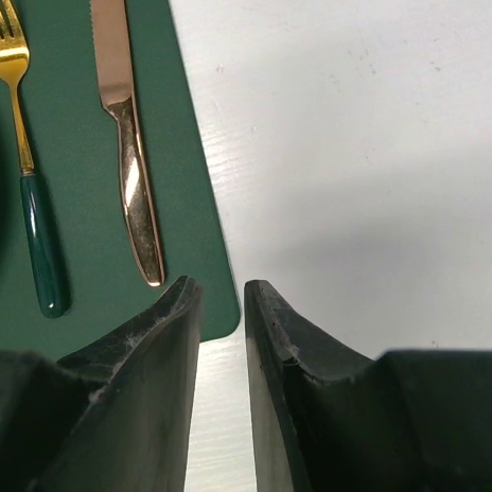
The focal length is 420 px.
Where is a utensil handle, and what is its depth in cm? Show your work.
Location: (136, 192)
Edge pixels: (119, 103), (152, 285)
Size in pixels = √((152 − 119)² + (285 − 103)²) = 185 px
True size ≈ 10.1 cm
Distance = focal length × true size / size in pixels = 420 × 10.1 / 185 = 22.9 cm
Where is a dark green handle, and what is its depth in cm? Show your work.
Location: (41, 232)
Edge pixels: (30, 174), (56, 317)
Size in pixels = √((56 − 30)² + (317 − 174)²) = 145 px
True size ≈ 8.1 cm
Distance = focal length × true size / size in pixels = 420 × 8.1 / 145 = 23.5 cm
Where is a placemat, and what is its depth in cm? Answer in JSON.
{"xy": [72, 134], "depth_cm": 23.2}
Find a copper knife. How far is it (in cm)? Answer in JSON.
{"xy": [111, 56], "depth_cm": 22.2}
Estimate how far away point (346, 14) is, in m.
0.22
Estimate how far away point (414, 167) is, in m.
0.23
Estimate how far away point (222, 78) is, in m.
0.23
